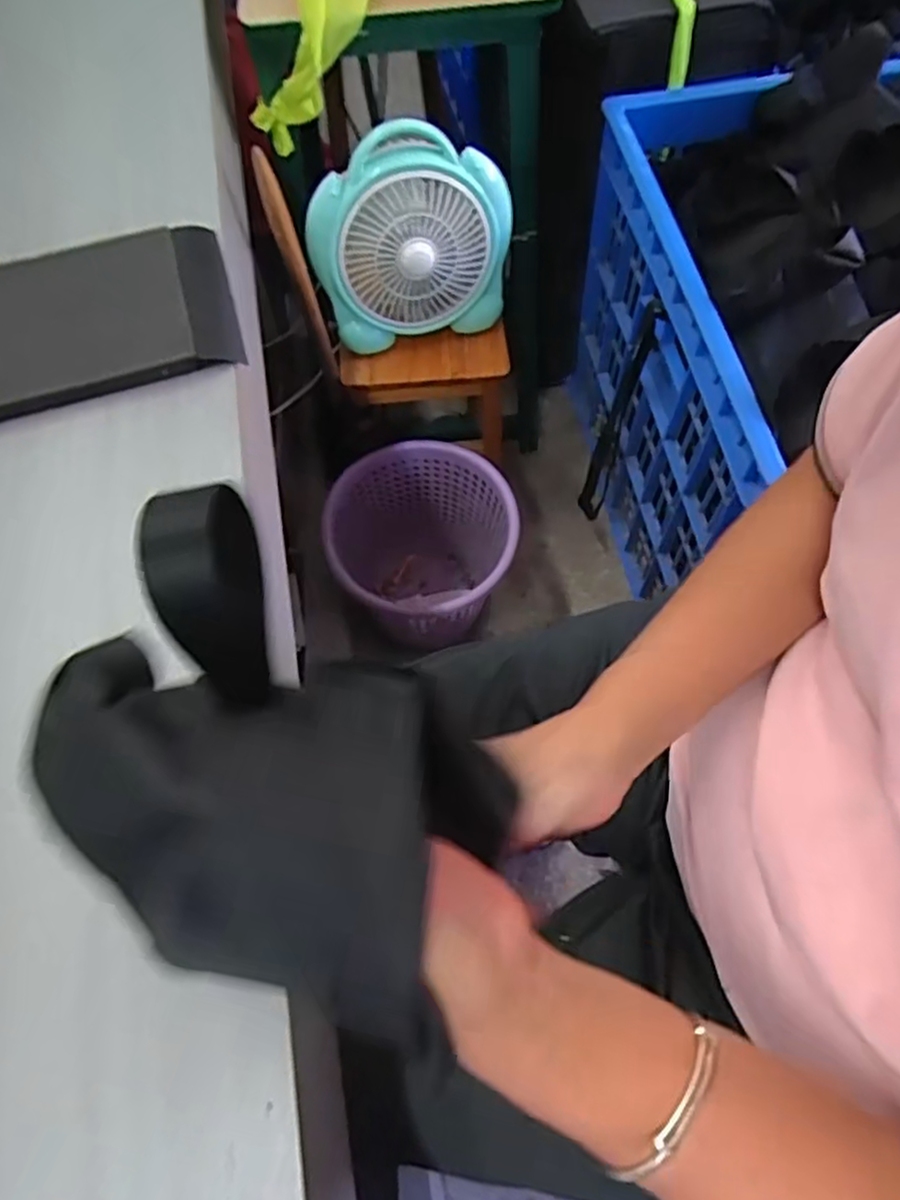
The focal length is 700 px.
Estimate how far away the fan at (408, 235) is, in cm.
85.4
